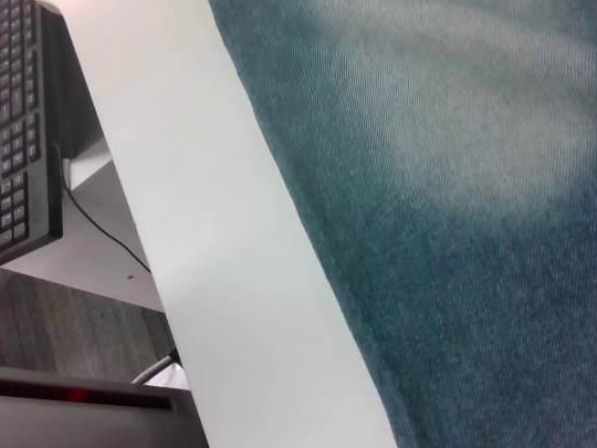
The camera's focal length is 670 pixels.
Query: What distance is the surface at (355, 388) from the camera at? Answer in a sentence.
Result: Looking through the camera, the surface at (355, 388) is about 24.5 cm away.
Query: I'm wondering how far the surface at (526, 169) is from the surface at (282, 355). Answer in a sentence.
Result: The vector from the surface at (282, 355) to the surface at (526, 169) has a length of 11.5 cm.
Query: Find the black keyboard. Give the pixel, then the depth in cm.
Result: (1, 117), 73.7 cm
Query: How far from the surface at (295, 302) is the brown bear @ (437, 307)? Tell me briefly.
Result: I don't see any brown bear in this image.
